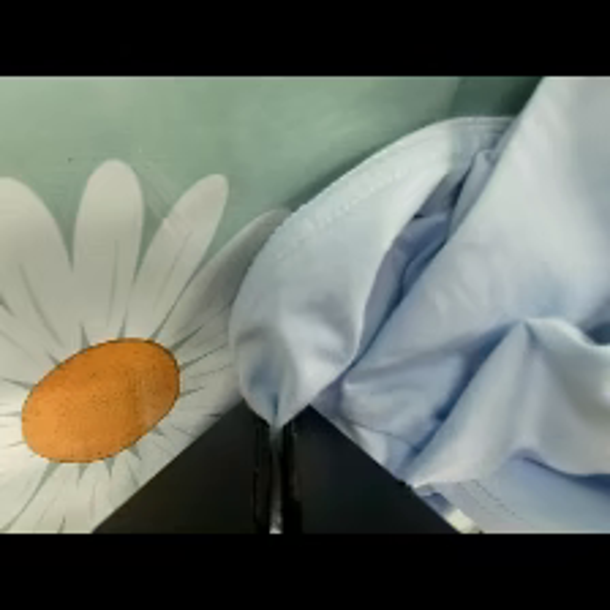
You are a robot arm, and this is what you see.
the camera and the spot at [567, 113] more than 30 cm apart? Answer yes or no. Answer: No.
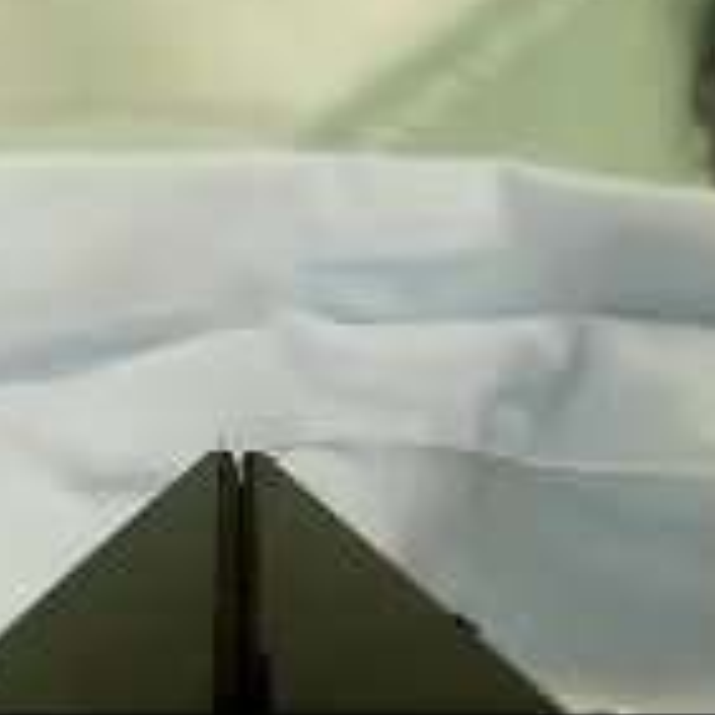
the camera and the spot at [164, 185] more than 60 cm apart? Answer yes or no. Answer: No.
